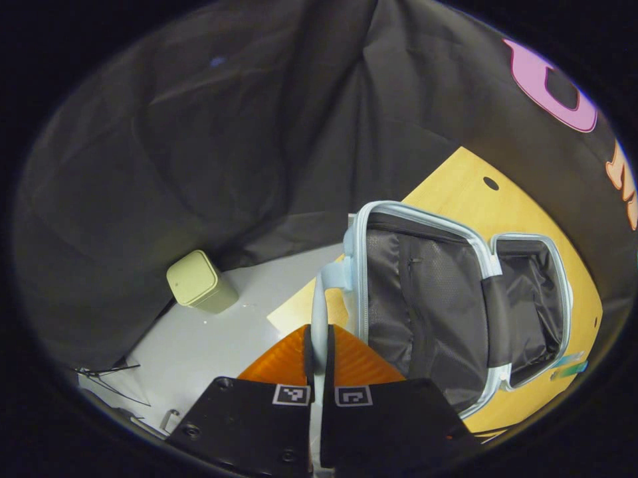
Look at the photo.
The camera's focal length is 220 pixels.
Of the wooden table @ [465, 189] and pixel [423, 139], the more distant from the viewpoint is pixel [423, 139].
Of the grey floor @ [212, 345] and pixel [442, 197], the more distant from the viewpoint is the grey floor @ [212, 345].
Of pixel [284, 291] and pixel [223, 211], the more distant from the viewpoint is pixel [284, 291].
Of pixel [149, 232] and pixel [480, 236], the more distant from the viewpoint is pixel [149, 232].
